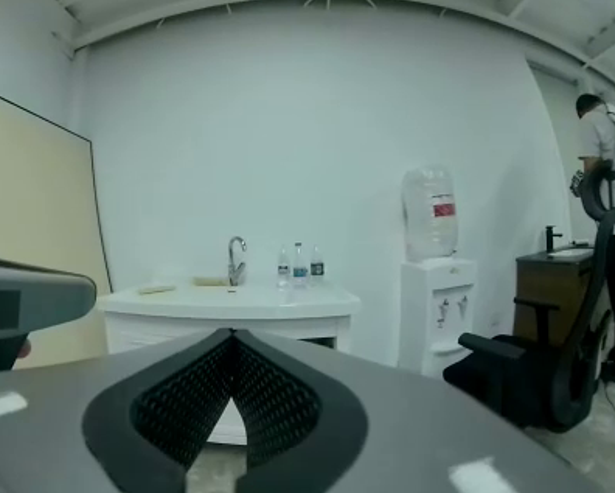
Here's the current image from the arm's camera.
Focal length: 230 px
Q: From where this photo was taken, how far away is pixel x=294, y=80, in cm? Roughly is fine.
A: Depth: 128 centimeters.
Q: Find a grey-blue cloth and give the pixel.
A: I can't answer that: there isn't a grey-blue cloth in the photo.
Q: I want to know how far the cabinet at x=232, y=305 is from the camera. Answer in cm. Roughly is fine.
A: The cabinet at x=232, y=305 sits about 78 centimeters away.
